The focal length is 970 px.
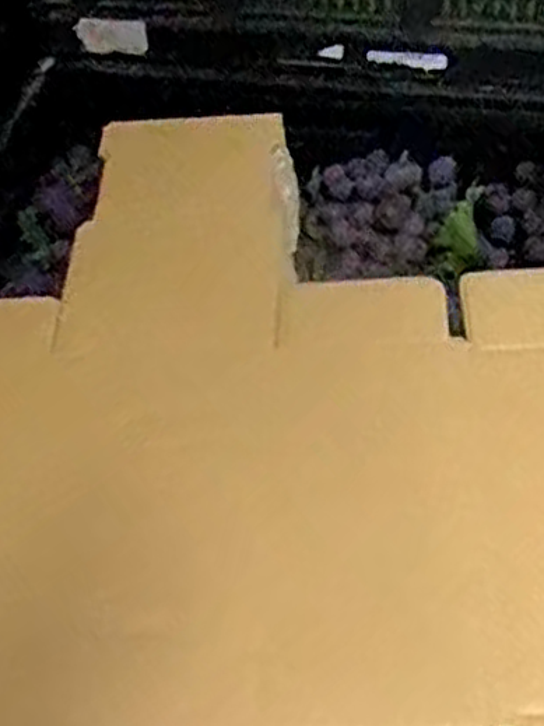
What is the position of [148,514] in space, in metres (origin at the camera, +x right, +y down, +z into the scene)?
(-0.068, 0.083, 0.548)

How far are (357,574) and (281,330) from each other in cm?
15.0

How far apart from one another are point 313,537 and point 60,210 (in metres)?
0.508

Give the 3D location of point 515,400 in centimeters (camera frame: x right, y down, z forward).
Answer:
(13.9, 2.1, 55.2)

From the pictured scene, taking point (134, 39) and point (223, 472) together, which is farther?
point (134, 39)

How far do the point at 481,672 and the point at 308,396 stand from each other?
180 millimetres

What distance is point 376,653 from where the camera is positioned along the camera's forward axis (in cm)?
48.3

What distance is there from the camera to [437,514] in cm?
52.9

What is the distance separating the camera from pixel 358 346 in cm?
57.7

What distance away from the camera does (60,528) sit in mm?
552

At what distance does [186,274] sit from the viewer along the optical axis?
607mm

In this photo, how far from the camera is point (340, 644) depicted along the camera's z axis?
490mm

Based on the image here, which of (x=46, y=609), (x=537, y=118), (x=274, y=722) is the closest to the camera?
(x=274, y=722)

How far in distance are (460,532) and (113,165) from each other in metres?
0.340

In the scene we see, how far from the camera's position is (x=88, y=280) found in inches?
24.04

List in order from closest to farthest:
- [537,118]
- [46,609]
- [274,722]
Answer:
[274,722] < [46,609] < [537,118]

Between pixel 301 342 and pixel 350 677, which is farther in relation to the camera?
pixel 301 342

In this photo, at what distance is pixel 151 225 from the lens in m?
0.633

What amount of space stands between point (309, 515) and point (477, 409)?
0.374ft

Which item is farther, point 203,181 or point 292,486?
point 203,181

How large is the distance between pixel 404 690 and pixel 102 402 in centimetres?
23.8

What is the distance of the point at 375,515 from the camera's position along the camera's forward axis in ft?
1.758

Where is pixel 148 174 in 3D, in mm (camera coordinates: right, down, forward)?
(-84, -129, 657)
